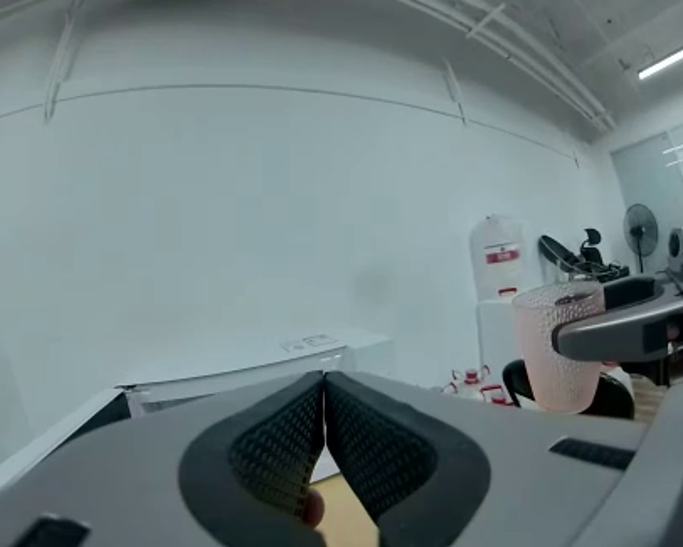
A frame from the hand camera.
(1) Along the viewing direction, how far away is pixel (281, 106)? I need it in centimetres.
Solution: 107 cm.
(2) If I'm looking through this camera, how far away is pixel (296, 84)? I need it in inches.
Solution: 44 in.
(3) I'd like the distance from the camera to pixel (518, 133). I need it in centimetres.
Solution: 199 cm.
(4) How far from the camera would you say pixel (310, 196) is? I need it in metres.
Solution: 1.10 m.
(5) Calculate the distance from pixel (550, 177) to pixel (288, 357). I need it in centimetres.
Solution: 313 cm.
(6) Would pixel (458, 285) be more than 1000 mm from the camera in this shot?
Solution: Yes.
